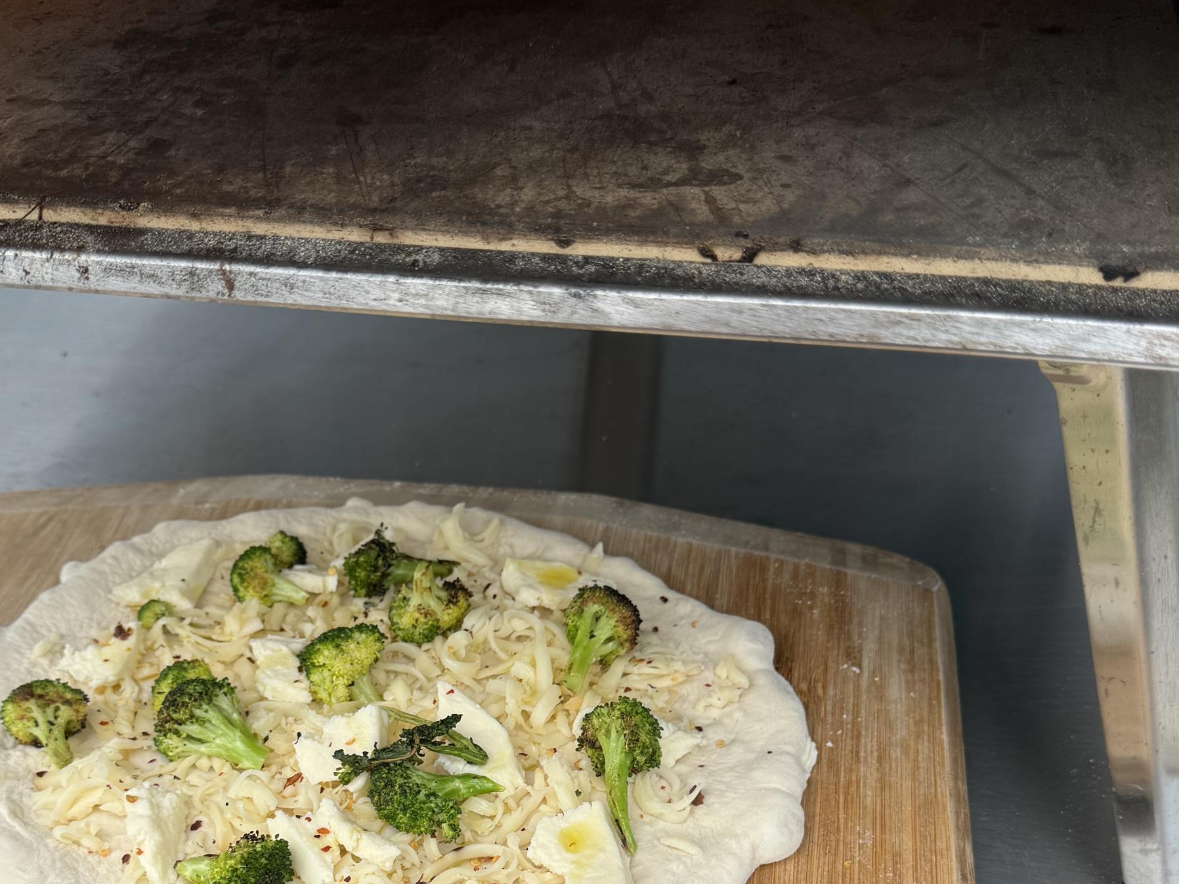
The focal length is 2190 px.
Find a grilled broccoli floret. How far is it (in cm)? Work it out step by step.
Location: (621, 752)
Edge pixels: (620, 695), (630, 850)
Size in the image = sqrt((630 - 620)^2 + (850 - 695)^2) = 155 px
Actual size ≈ 4.7 cm
Depth = focal length * actual size / size in the image = 2190 * 4.7 / 155 = 66.4 cm
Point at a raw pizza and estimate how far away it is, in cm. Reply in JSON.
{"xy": [364, 795], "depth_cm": 67.4}
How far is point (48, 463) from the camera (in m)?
0.961
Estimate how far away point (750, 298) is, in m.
0.493
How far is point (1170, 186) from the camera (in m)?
0.512
